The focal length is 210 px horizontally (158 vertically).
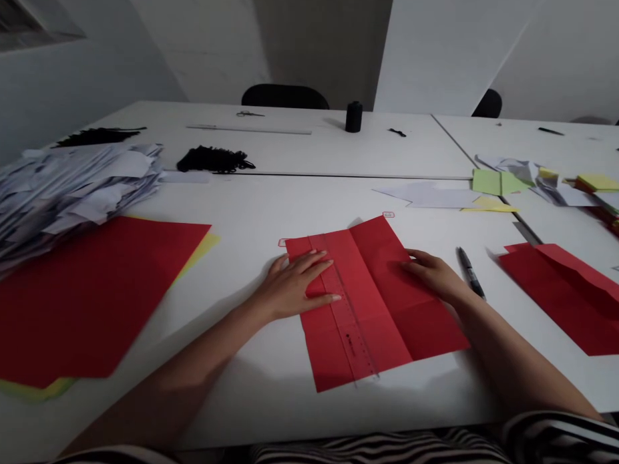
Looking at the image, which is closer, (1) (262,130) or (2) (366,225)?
(2) (366,225)

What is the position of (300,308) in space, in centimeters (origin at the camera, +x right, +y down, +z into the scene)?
(-1.1, 14.4, 31.1)

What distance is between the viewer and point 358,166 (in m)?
0.579

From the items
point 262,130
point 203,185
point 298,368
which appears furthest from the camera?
point 262,130

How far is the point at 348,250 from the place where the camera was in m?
0.398

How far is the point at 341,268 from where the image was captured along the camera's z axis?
37.5 cm

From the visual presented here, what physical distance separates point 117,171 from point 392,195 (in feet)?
1.764

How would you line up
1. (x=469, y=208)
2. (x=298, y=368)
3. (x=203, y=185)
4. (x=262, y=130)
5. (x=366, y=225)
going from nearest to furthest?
(x=298, y=368)
(x=366, y=225)
(x=469, y=208)
(x=203, y=185)
(x=262, y=130)

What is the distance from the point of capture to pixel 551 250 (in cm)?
34.1

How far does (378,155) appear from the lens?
0.616 metres

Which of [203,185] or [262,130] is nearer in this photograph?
[203,185]

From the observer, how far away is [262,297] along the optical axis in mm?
315

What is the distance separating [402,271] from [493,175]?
51.4cm

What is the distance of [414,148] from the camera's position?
25.27 inches

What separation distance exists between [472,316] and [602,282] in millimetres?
300

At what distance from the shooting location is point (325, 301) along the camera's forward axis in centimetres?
32.4

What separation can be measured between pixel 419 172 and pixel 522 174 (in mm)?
295

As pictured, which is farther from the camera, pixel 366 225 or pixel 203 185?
pixel 203 185

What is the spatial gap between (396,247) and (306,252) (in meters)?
0.168

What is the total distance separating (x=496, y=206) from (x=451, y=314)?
40.2cm

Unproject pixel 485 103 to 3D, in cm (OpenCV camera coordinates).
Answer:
(95.1, -93.1, 97.2)

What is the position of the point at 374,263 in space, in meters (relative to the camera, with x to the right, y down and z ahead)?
(0.118, 0.077, 0.365)

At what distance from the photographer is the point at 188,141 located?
2.275 feet
